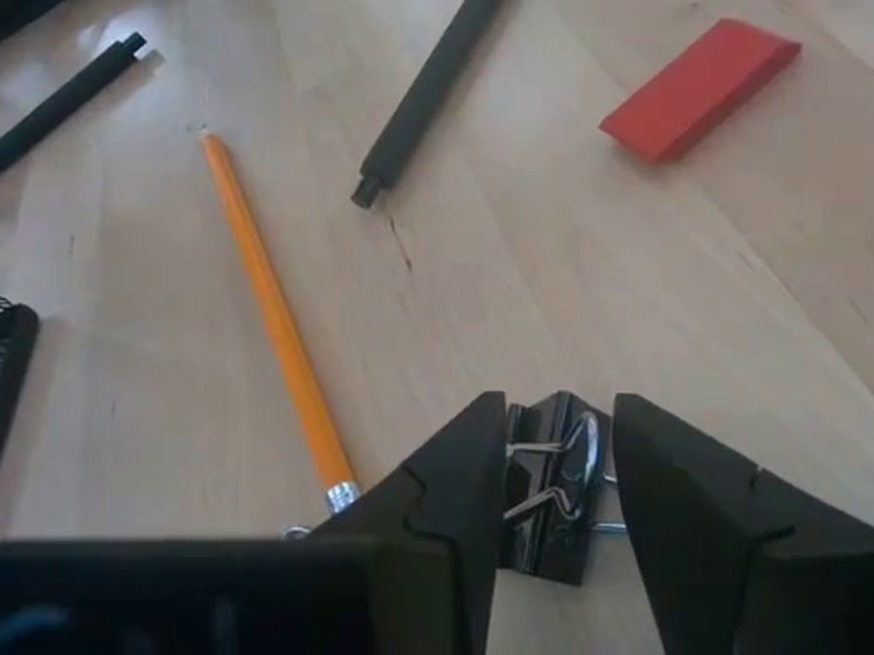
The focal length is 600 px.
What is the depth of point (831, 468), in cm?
10.3
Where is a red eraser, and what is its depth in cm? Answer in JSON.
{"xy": [734, 60], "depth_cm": 14.6}
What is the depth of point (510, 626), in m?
0.109
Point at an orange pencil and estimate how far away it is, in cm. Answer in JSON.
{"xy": [328, 457], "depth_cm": 13.5}
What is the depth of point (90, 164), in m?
0.257
